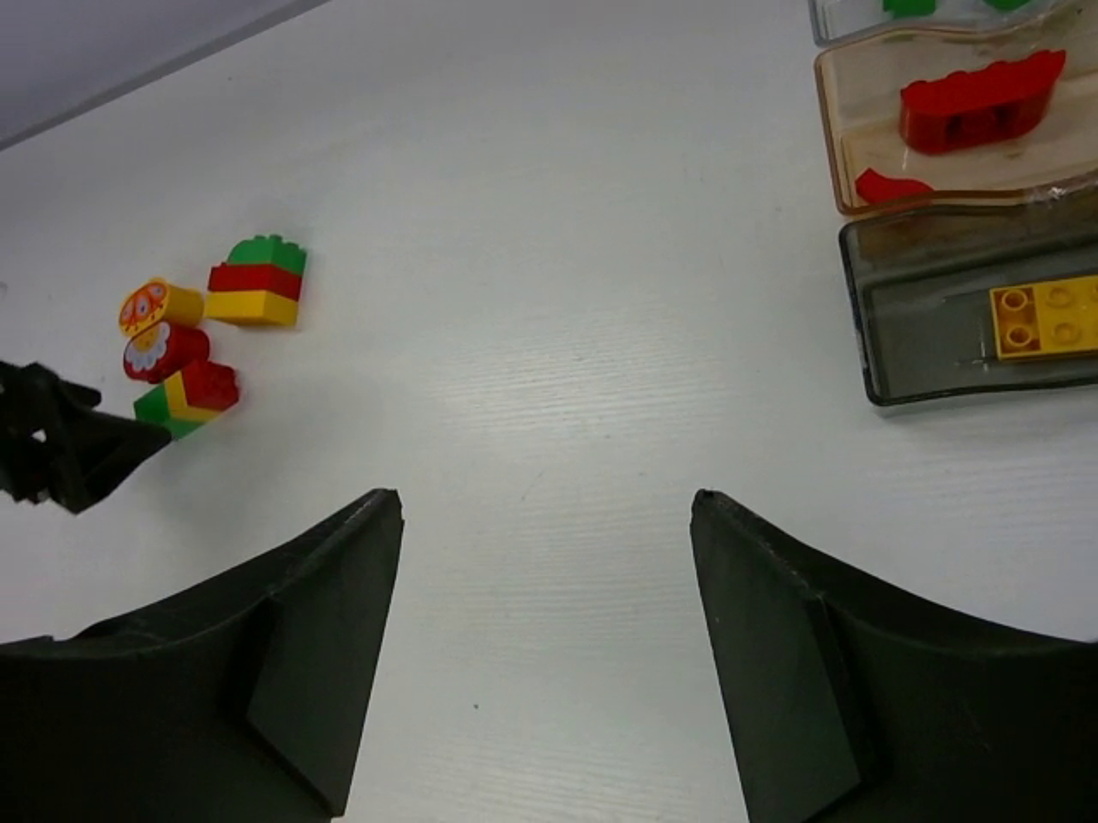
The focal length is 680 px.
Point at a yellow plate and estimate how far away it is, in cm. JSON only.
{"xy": [1047, 318], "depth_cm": 28.2}
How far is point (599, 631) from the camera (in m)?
0.37
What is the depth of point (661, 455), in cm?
36.7
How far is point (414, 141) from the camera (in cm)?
47.8
